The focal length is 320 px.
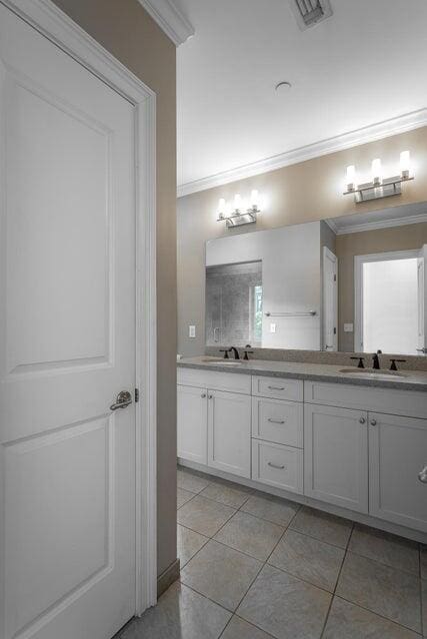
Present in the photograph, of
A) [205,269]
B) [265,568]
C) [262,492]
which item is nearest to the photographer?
[265,568]

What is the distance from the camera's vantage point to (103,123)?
4.01ft

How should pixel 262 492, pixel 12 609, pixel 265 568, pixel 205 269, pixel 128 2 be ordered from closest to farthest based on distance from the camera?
1. pixel 12 609
2. pixel 128 2
3. pixel 265 568
4. pixel 262 492
5. pixel 205 269

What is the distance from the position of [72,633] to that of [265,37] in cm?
269

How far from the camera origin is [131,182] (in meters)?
1.35

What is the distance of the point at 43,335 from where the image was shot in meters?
1.03

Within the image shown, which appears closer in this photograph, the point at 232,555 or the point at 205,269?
the point at 232,555

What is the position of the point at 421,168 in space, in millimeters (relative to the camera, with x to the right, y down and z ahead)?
(1465, -1067, 2281)

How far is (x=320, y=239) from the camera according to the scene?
8.69 feet

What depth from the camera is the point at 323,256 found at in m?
2.63

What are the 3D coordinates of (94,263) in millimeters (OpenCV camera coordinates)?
(-439, -208, 1194)

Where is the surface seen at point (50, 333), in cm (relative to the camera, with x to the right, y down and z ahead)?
(-53, 5, 106)

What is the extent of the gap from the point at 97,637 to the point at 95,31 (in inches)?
87.1

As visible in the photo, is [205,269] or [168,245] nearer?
[168,245]

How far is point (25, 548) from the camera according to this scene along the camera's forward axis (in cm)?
98

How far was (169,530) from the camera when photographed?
1.51 m

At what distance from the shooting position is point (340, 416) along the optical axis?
1.97 m

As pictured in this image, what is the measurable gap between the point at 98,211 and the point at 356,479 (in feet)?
6.54

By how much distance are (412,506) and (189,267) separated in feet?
8.60

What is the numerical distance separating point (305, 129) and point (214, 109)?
2.34 feet

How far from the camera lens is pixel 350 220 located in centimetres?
253

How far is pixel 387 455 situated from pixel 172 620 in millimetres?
1339
